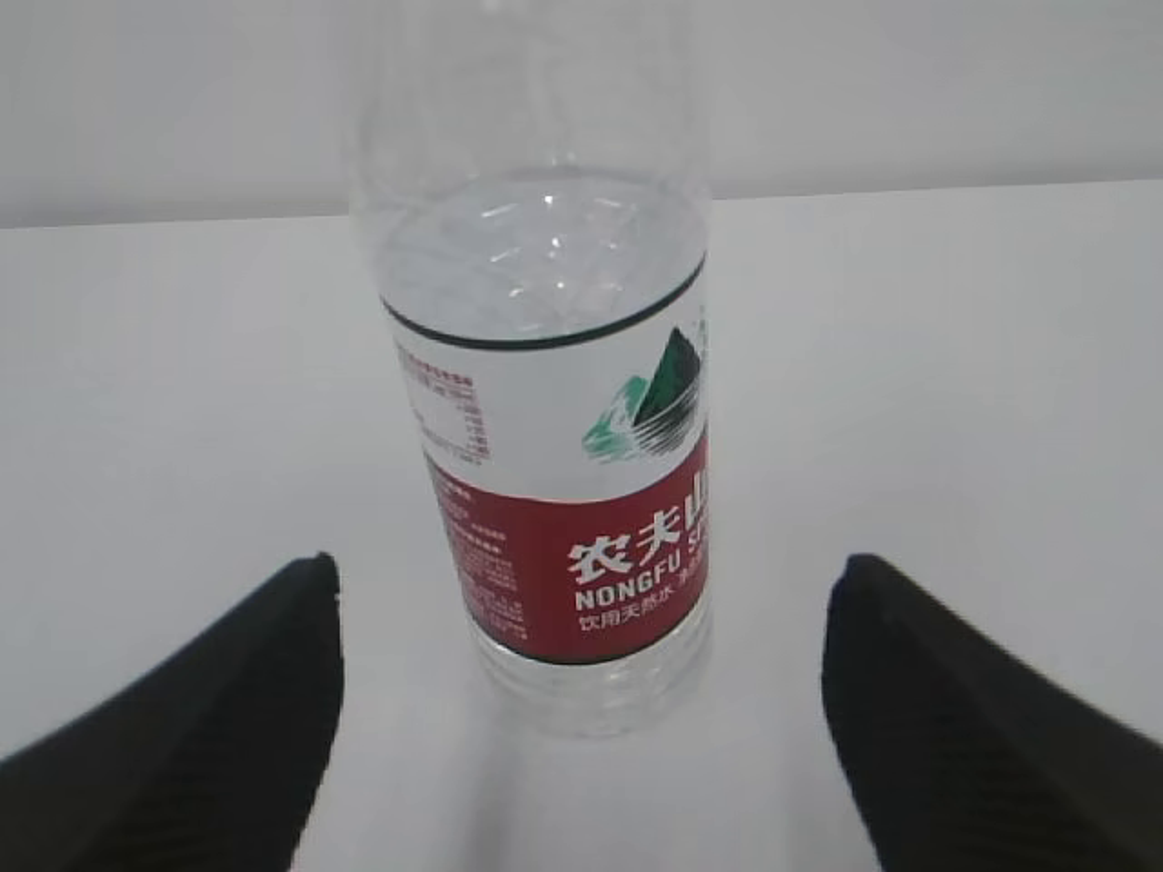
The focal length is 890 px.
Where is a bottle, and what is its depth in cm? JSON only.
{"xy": [531, 195], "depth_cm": 14.1}
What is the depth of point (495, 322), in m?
0.146
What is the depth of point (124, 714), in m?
0.079
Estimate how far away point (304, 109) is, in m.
0.433
